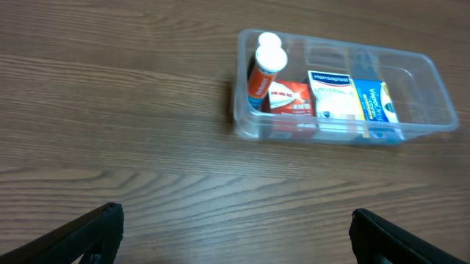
Lining the jaws up with the white cap at (266, 37) requires a translation of 39 mm right and 48 mm up.
The side offset from the fingertips to the container at (402, 68) works out to 278 mm right.
Depth-wise, along the approach, the container at (402, 68) lies in front of the fingers by 332 mm.
In the pointing direction, the distance still to close between the jaws and the white cap at (266, 37) is 246 mm.
